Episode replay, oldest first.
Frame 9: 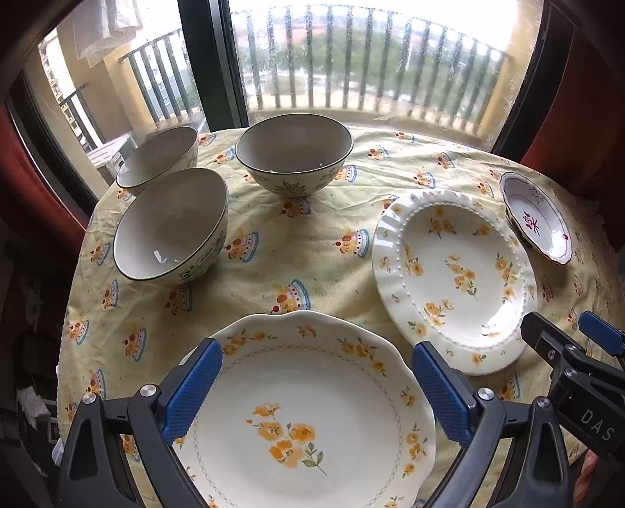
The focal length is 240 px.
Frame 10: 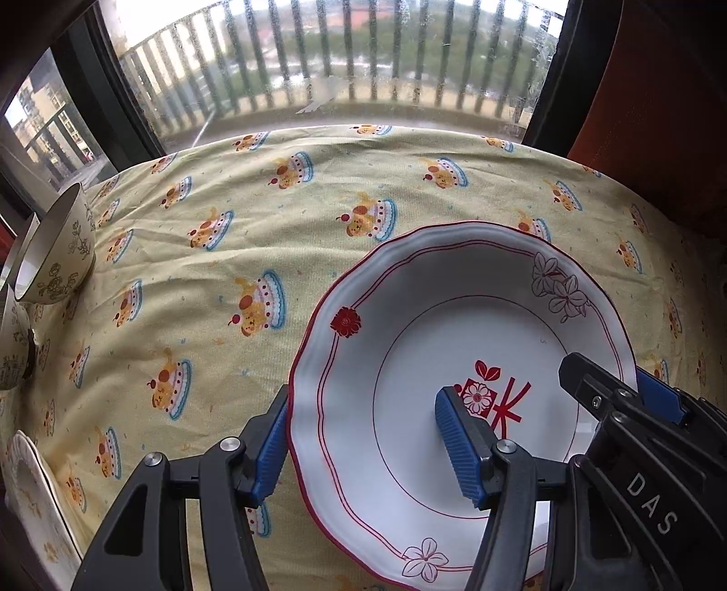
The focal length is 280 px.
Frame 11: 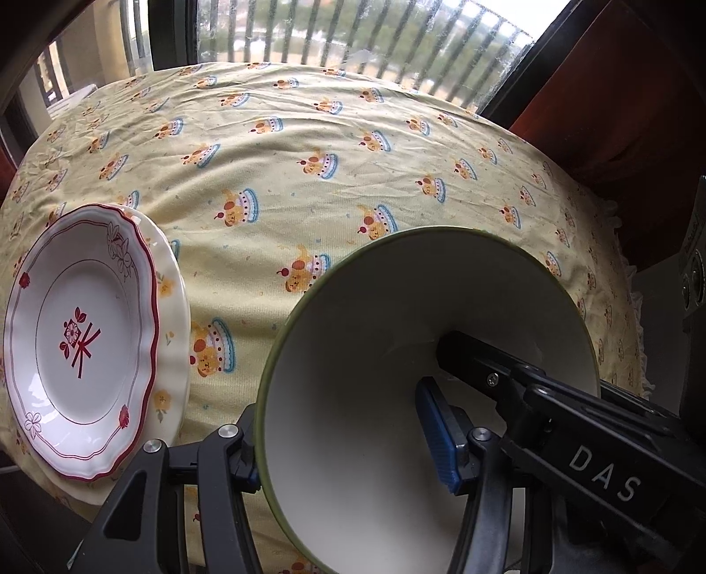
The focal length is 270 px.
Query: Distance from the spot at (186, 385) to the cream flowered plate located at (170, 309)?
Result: 4.2 centimeters
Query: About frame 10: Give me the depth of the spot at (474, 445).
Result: 7.8 centimeters
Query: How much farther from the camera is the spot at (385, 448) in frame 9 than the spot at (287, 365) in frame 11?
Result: 7.7 centimeters
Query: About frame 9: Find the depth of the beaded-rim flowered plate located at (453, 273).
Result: 22.8 centimeters
